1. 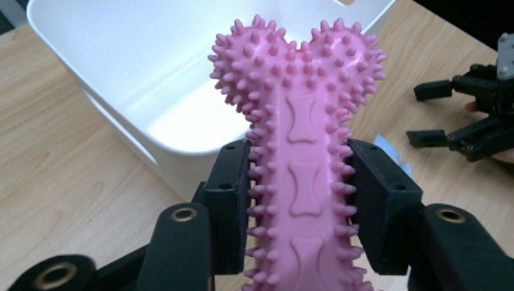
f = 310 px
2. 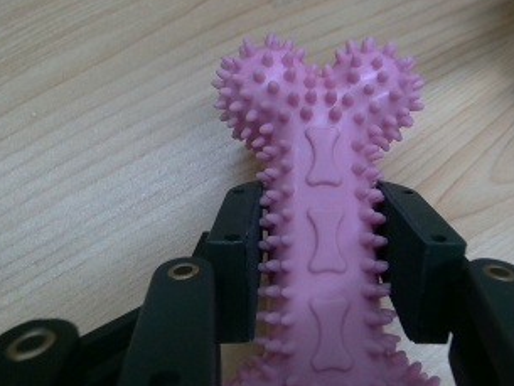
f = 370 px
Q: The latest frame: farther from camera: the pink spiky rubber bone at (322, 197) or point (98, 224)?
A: My answer is point (98, 224).
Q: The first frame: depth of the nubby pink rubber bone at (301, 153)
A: I'd estimate 8.1 centimetres.
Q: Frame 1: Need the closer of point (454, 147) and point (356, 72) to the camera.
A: It looks like point (356, 72) is nearer.
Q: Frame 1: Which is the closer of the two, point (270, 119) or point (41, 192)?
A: Point (270, 119), it seems.
